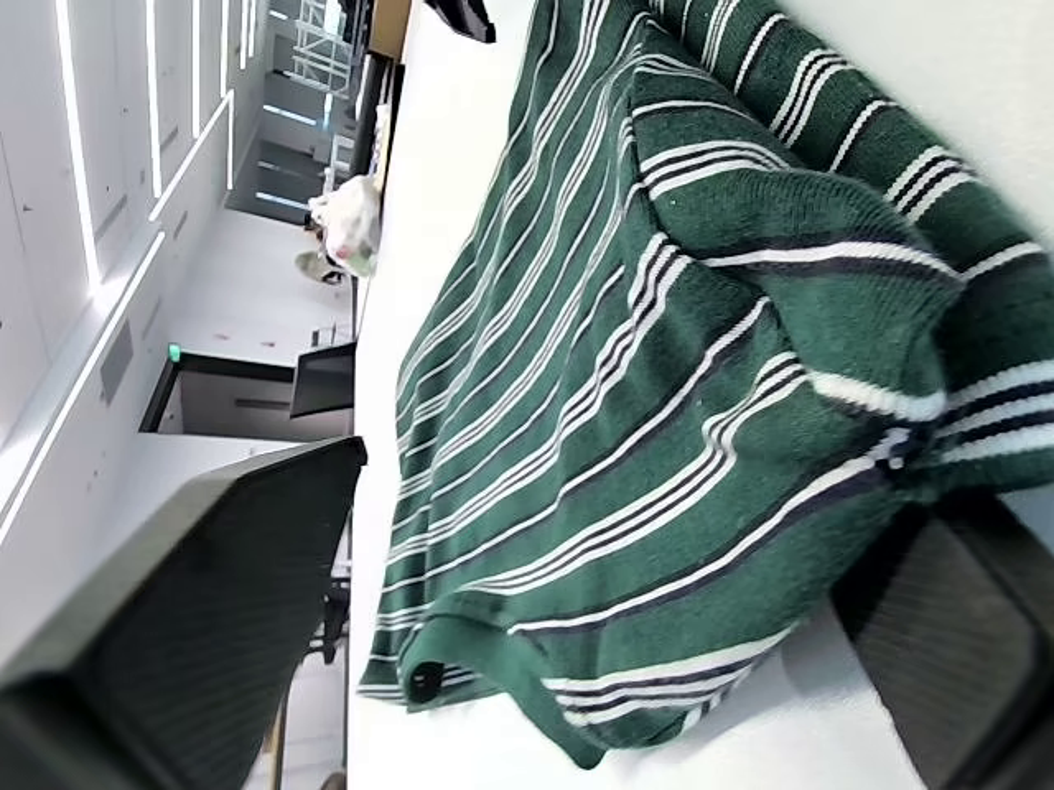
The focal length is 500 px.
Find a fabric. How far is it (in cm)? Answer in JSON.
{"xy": [736, 321], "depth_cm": 9.6}
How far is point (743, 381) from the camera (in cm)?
9.6
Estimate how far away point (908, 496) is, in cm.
6.7
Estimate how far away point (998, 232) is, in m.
0.074
